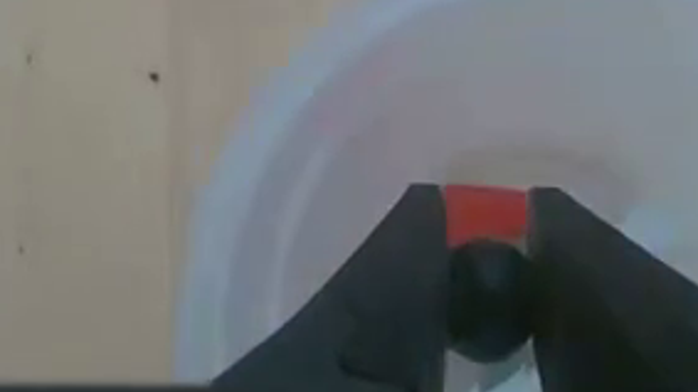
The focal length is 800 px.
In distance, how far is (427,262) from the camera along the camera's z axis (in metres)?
0.081

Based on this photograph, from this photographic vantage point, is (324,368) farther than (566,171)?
No

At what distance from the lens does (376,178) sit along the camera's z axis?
0.612ft

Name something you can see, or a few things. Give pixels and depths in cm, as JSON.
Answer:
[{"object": "small dark berry", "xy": [479, 299], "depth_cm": 9.6}]

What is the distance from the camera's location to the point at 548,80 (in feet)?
0.596

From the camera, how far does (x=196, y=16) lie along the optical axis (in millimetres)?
205

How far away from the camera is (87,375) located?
0.201 meters

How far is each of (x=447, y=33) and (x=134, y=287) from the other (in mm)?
98

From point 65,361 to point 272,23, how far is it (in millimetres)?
96

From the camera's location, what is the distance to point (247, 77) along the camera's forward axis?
0.662ft

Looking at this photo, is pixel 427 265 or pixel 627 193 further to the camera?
pixel 627 193

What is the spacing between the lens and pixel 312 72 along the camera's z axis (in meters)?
0.195

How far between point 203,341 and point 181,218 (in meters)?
0.030

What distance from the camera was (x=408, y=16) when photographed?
18.9 centimetres

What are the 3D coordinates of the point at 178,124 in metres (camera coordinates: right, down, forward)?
(-0.042, -0.018, 0.203)

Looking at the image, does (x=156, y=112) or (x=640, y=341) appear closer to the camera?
(x=640, y=341)

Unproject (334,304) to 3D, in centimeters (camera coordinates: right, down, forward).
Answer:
(-0.1, 1.0, 7.3)
